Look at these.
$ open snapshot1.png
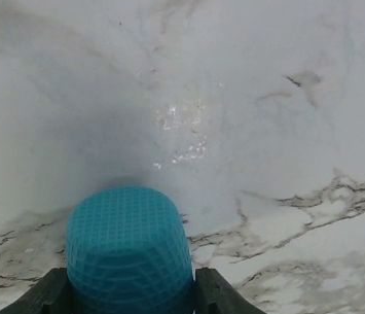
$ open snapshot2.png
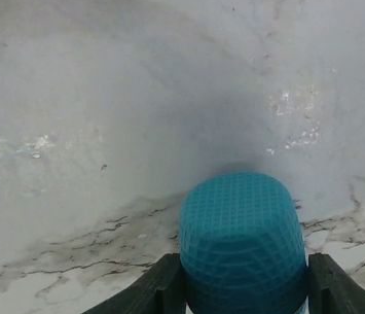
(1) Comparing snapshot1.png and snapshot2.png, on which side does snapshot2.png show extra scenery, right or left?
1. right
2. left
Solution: 2
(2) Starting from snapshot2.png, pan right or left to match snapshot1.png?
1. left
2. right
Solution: 2
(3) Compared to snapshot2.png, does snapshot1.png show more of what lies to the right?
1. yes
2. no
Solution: 1
